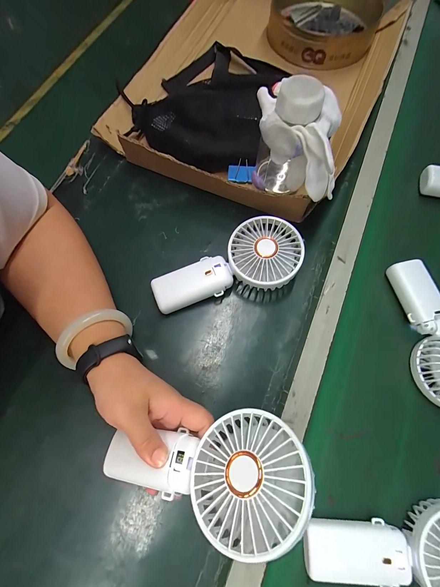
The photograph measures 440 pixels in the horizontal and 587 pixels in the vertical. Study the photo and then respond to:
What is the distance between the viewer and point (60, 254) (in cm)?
28.6

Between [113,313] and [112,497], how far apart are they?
183mm

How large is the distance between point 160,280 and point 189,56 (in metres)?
0.618

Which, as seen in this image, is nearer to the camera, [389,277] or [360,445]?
[360,445]

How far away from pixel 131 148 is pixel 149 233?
115 mm

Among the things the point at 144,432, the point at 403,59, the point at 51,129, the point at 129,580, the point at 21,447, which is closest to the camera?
the point at 144,432

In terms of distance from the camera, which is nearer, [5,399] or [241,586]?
[241,586]

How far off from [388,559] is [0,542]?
36.2 centimetres

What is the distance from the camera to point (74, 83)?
1.440m

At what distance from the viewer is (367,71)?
0.492 meters

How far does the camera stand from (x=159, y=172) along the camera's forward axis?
1.278ft

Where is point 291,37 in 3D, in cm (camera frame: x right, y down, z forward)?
(11.6, -41.6, 44.2)

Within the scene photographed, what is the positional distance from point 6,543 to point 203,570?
18.8 cm

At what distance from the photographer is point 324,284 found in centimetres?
35.4

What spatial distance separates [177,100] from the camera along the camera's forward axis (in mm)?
374

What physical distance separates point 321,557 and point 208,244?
35.3cm

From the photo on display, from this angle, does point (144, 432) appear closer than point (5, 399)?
Yes

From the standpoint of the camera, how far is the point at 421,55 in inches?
21.97

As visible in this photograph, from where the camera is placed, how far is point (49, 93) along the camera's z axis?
1491 millimetres

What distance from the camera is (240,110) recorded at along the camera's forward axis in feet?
1.188

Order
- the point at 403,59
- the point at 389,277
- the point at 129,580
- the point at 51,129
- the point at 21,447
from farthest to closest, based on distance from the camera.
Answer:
the point at 51,129, the point at 403,59, the point at 389,277, the point at 21,447, the point at 129,580

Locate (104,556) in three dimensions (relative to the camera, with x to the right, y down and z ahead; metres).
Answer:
(-0.109, 0.248, 0.256)

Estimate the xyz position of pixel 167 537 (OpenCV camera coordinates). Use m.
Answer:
(-0.052, 0.237, 0.265)
